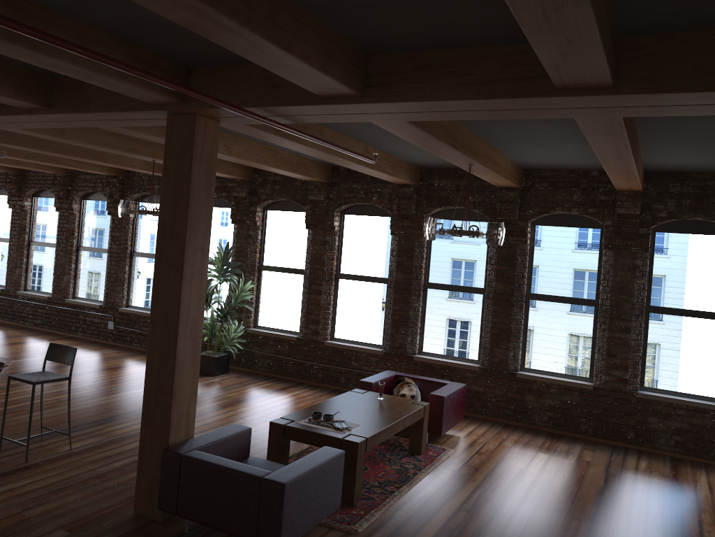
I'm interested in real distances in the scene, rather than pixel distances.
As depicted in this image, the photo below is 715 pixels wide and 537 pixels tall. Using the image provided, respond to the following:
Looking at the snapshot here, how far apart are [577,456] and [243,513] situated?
4.42 m

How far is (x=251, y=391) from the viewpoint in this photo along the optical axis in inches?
346

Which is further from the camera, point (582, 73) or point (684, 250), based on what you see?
point (684, 250)

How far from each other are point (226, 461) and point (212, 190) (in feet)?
6.68

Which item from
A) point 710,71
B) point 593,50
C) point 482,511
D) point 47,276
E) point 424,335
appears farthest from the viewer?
point 47,276

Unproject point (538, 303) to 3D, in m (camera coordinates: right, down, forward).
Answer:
(2.43, 0.85, 8.30)

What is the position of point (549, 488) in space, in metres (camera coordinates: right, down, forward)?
(1.86, 2.41, 5.99)

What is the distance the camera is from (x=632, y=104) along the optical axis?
11.2ft

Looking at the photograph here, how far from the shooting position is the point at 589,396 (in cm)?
780

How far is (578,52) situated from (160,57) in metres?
2.85

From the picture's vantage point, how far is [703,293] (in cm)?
747

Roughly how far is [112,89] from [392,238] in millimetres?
5579

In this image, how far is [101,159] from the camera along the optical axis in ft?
30.4

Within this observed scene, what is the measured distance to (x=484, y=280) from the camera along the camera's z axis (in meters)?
8.65

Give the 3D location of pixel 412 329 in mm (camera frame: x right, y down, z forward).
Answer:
(792, 1295, 8934)

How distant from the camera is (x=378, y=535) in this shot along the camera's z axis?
15.5 ft

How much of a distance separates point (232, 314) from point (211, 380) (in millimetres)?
1020

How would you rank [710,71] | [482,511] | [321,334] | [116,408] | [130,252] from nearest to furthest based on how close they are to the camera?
[710,71] → [482,511] → [116,408] → [321,334] → [130,252]

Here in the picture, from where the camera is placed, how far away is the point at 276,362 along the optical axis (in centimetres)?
990

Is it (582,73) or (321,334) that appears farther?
(321,334)

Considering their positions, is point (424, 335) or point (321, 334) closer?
point (424, 335)

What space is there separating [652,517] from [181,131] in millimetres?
5197

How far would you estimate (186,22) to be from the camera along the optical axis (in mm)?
2781
